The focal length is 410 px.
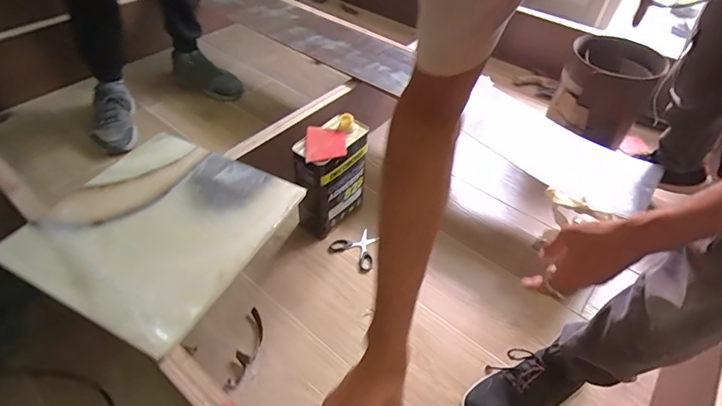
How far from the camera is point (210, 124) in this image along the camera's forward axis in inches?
56.68

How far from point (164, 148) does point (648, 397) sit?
105.3 centimetres

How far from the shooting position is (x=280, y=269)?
0.916m

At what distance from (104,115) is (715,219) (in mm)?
1226

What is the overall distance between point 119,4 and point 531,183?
1.234 metres

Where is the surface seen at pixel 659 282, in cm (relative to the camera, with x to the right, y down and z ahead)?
(34.2, 9.2, 46.8)

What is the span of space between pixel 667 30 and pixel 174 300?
248.6 cm

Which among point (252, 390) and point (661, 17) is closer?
point (252, 390)

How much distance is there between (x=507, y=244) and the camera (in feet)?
5.228

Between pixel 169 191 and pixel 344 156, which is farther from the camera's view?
pixel 344 156

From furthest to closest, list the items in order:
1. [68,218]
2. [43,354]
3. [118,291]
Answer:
1. [43,354]
2. [68,218]
3. [118,291]

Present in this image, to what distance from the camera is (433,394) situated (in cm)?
77.0

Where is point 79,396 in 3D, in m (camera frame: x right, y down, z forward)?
(-0.501, 0.345, 0.726)

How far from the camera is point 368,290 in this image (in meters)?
0.906

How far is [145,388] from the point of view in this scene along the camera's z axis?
0.788 metres

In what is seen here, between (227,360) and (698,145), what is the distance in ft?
3.482

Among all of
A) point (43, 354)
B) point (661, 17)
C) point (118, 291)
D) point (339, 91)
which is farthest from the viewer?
point (661, 17)

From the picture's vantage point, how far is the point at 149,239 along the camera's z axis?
68.7cm

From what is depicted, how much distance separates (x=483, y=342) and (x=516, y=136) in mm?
906

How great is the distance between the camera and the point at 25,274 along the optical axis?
0.639 m

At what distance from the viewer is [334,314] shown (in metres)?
0.868

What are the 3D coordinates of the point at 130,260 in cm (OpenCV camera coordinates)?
(-36.8, 9.2, 65.1)
